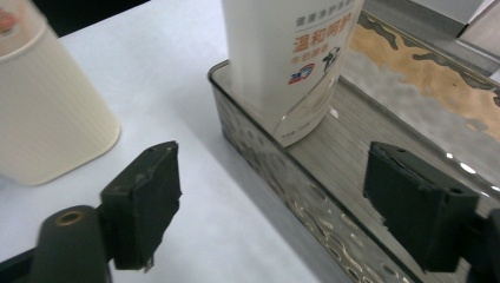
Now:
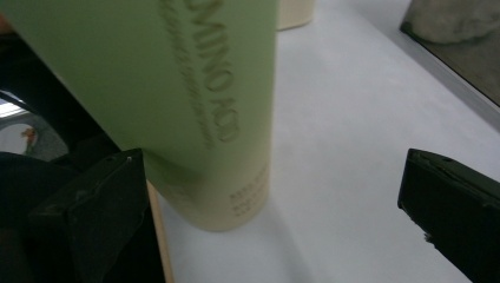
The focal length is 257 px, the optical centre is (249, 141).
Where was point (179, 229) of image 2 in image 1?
out of view
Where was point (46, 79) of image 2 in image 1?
out of view
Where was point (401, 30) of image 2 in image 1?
[224, 135]
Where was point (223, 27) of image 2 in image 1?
moved
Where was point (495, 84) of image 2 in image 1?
[313, 226]
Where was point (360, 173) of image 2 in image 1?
out of view
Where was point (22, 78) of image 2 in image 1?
out of view
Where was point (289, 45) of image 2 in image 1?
[84, 193]
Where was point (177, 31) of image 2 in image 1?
moved
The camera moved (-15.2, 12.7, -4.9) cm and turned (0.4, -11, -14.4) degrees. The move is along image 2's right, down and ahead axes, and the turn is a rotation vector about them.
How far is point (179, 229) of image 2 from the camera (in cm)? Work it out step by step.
Match in image 1: out of view, so can't triangulate
Estimated depth ≈ 18.7 cm
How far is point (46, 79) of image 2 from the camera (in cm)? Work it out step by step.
Match in image 1: out of view, so can't triangulate
Estimated depth ≈ 33.1 cm
